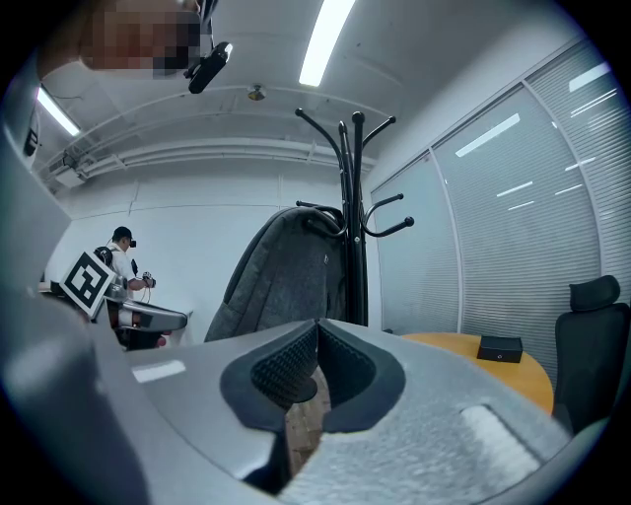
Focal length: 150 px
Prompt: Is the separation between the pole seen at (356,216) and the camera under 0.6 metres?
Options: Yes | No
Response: Yes

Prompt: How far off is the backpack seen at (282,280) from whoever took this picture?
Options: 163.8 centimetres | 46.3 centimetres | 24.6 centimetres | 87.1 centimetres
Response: 24.6 centimetres

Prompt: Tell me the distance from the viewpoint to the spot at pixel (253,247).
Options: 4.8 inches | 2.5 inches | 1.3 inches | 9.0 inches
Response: 9.0 inches

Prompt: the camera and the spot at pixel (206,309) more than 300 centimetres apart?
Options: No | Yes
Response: No

